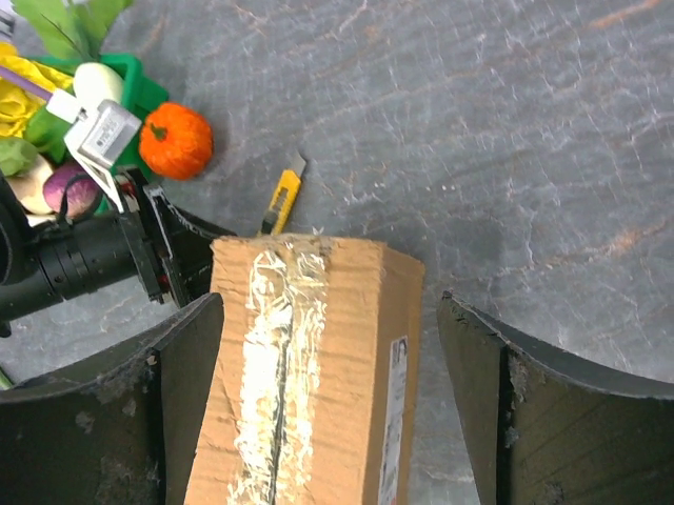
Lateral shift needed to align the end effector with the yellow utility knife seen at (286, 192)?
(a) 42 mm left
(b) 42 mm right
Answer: a
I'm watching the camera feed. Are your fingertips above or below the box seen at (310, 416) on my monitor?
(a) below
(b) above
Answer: b
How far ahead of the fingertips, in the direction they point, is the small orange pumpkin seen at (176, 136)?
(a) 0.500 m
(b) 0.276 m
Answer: b
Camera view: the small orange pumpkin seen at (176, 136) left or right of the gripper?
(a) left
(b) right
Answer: a
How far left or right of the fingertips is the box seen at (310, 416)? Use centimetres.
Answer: 1.2 cm left
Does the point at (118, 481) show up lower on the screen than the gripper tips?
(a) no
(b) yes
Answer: b
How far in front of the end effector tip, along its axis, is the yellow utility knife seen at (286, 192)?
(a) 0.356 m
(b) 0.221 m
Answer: b
